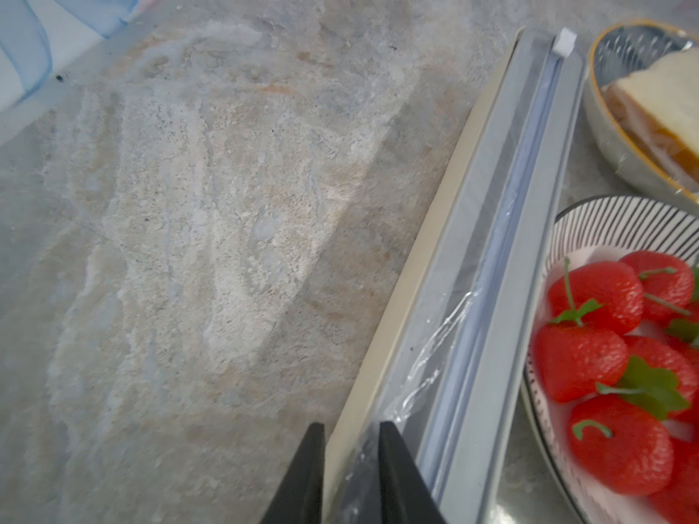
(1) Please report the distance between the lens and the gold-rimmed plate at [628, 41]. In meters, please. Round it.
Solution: 0.26 meters
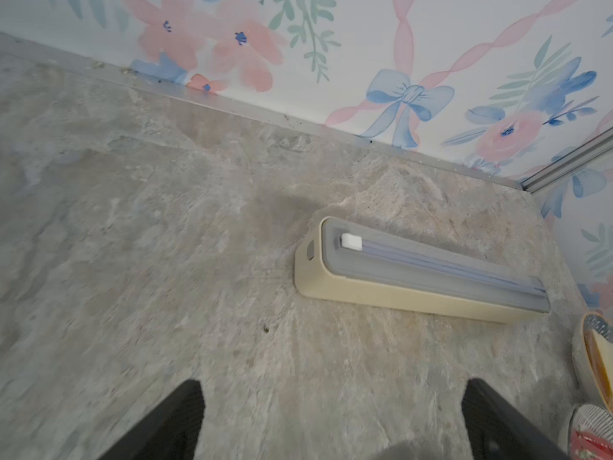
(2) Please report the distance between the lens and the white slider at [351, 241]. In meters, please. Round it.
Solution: 0.24 meters
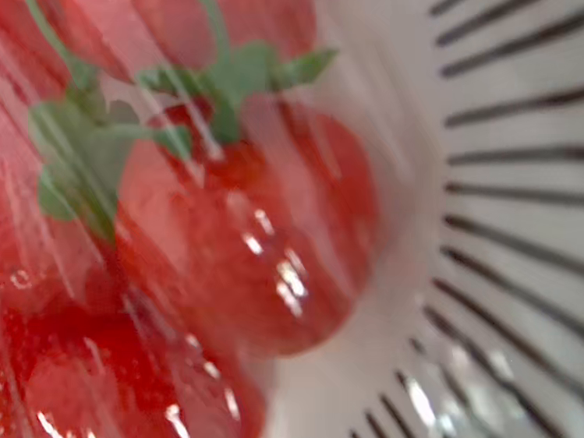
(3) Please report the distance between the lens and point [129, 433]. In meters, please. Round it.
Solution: 0.10 meters
